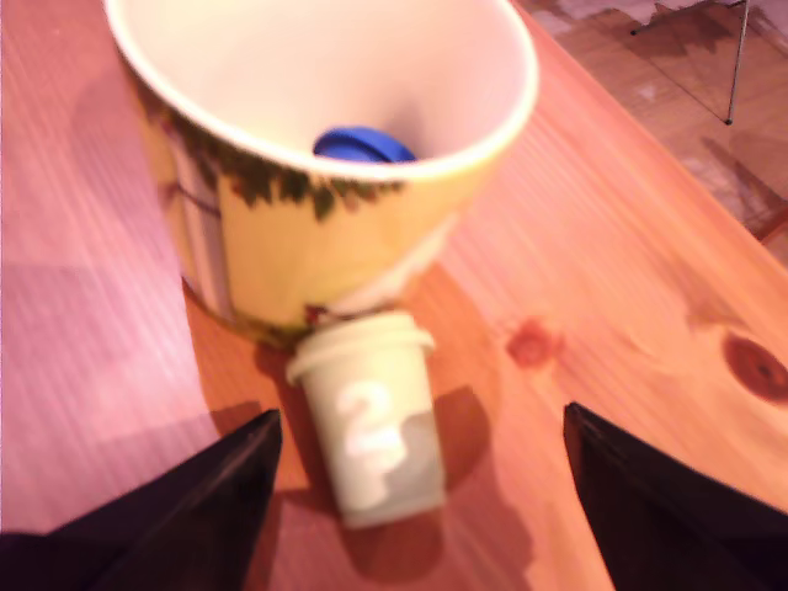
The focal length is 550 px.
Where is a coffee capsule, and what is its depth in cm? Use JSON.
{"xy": [369, 426], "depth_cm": 11.8}
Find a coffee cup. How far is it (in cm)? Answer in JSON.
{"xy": [309, 209], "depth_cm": 9.4}
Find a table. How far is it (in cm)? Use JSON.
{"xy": [642, 260], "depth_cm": 20.3}
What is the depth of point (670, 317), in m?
0.192
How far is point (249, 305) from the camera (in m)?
0.131
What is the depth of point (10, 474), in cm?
12.3
